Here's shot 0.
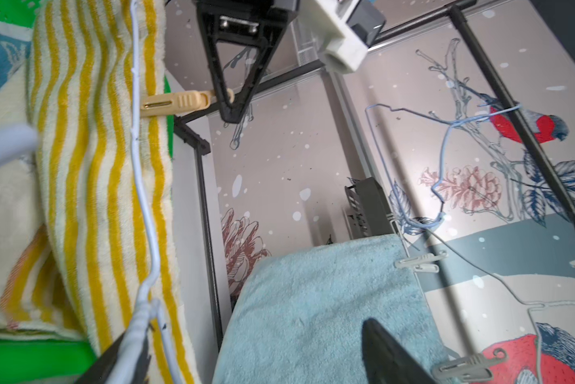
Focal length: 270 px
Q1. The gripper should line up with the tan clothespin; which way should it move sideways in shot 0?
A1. Left

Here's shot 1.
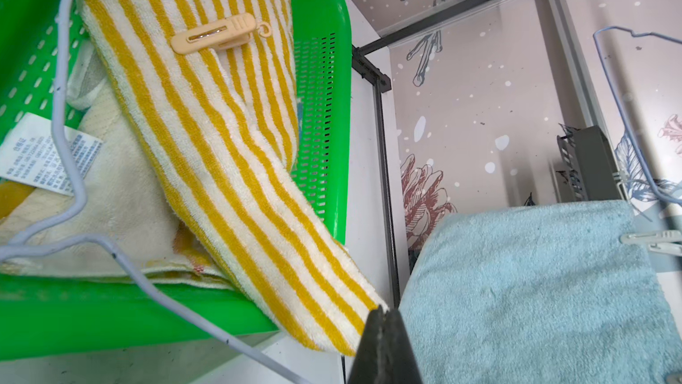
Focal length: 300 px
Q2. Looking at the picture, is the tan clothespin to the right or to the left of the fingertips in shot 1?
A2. Left

